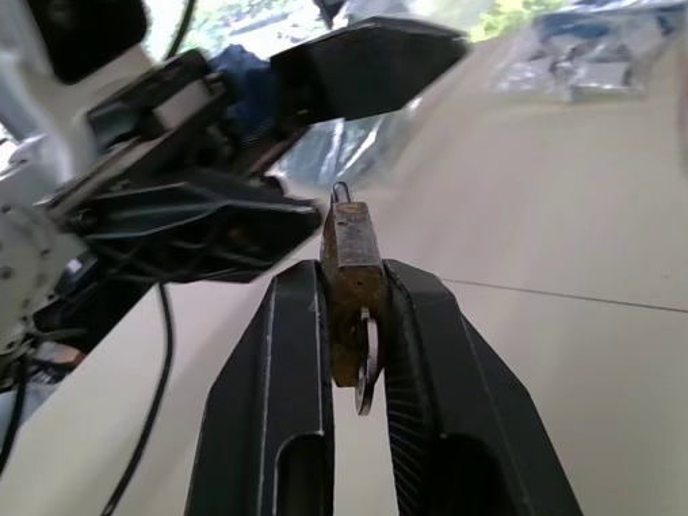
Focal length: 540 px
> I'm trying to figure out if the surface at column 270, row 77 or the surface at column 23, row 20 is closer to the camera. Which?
The surface at column 23, row 20
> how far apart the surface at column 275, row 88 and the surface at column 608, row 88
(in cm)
34.8 centimetres
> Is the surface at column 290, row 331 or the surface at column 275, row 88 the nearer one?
The surface at column 290, row 331
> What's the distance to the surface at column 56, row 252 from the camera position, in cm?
20.7 centimetres
